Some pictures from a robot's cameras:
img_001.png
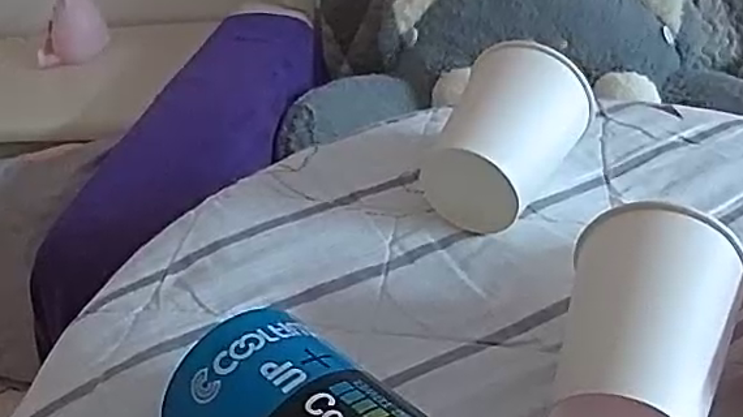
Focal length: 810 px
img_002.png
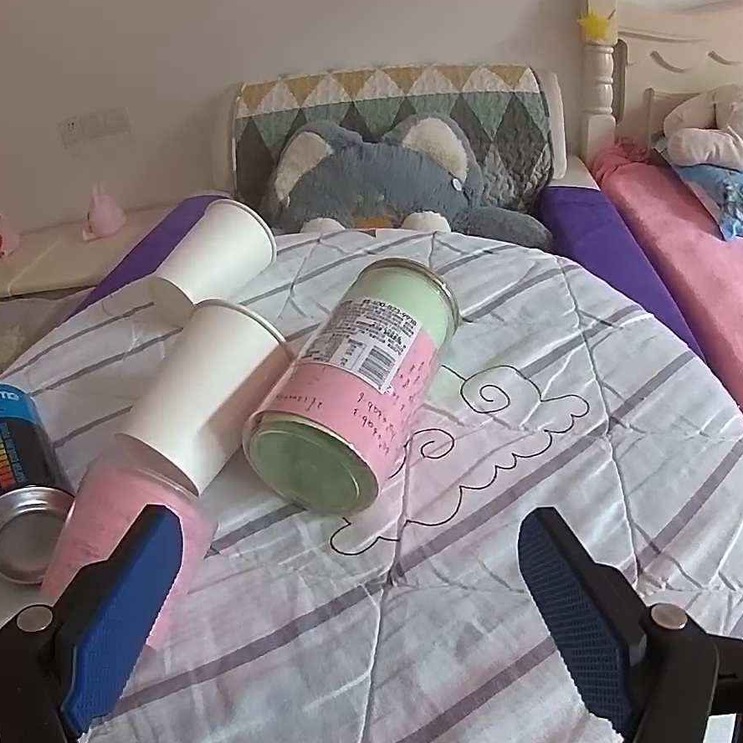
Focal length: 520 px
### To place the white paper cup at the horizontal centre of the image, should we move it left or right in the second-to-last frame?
Left

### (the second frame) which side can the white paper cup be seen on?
Left

